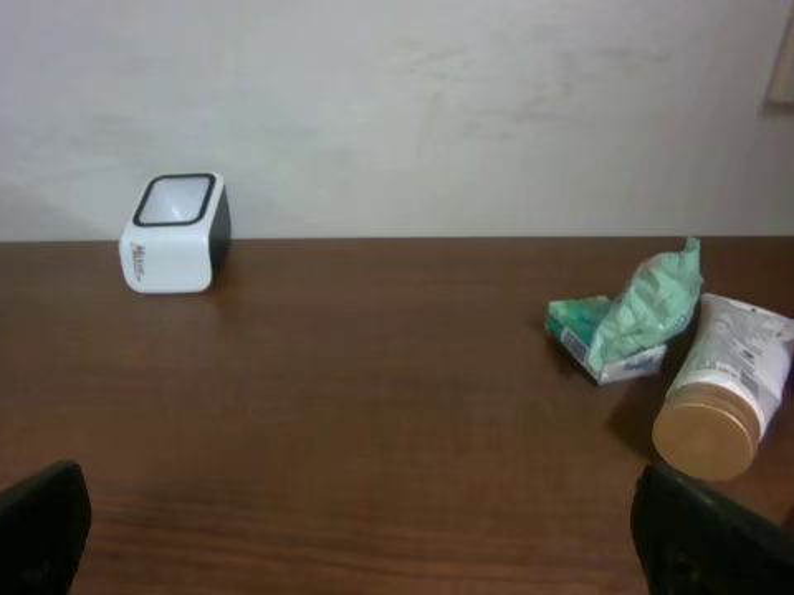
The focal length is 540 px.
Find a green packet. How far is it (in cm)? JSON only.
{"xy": [616, 331], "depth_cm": 35.5}
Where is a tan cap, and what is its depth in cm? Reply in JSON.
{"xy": [705, 432], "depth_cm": 28.9}
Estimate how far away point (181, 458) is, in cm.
34.2
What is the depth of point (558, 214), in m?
0.602
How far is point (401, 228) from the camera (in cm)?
63.1
